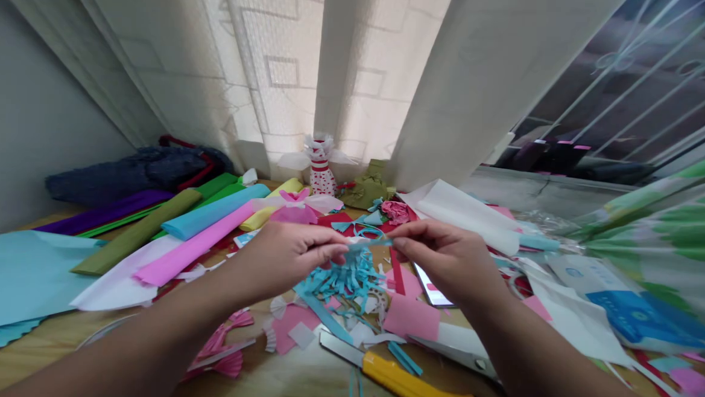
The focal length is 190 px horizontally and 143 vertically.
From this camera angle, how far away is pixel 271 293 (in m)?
0.135

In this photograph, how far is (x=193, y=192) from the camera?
0.449 m

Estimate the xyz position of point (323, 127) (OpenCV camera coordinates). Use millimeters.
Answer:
(-69, -218, 448)

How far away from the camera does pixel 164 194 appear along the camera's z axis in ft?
1.464

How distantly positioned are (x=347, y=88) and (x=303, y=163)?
248mm

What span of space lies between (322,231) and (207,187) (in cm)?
50.5

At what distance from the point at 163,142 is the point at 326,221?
1.904 feet

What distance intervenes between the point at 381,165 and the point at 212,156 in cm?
47.2

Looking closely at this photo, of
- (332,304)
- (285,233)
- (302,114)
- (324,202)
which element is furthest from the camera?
(302,114)

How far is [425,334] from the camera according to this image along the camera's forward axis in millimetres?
269

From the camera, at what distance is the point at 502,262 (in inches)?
16.81

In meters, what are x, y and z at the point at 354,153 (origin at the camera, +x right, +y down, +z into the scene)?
(0.004, -0.165, 0.530)

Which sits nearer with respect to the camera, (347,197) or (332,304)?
(332,304)

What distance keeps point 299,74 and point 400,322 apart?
63.8 cm

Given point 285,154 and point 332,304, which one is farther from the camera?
point 285,154

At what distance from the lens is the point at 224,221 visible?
14.85 inches

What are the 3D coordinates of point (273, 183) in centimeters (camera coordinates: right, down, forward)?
(-26.6, -6.8, 62.6)

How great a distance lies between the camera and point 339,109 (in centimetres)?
41.9

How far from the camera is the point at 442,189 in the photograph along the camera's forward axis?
1.813ft

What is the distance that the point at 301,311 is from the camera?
0.903 feet

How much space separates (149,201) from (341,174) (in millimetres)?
487

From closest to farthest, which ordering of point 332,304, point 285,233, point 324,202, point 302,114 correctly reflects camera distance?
point 285,233, point 332,304, point 324,202, point 302,114

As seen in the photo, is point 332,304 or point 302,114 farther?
point 302,114
